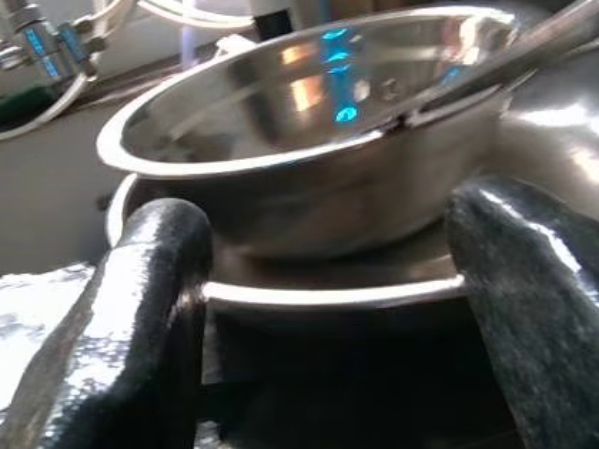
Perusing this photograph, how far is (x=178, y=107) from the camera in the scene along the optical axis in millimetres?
217

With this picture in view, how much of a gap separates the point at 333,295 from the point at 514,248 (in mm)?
45

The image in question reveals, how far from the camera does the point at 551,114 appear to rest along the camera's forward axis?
7.59 inches

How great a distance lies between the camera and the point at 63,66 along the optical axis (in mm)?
387

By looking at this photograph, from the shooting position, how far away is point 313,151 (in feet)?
0.455

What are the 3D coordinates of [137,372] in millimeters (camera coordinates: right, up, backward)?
(-17, -15, -57)

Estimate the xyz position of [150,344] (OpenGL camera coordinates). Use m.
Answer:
(-0.016, -0.013, -0.060)

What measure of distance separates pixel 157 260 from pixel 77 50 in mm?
370

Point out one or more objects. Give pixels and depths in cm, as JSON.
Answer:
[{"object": "stacked steel bowls", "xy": [331, 120], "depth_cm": 21.9}]

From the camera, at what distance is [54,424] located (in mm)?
53

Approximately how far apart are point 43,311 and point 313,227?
0.257 ft

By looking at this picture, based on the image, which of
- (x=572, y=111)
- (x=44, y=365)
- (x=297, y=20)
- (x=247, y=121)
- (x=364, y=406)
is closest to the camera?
(x=44, y=365)

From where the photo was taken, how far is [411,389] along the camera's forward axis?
0.412 feet

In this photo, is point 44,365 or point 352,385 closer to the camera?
point 44,365

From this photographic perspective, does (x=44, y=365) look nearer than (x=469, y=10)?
Yes

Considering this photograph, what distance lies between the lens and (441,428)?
116 mm

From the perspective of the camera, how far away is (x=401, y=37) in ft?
0.701

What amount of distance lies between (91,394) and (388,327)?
0.269ft
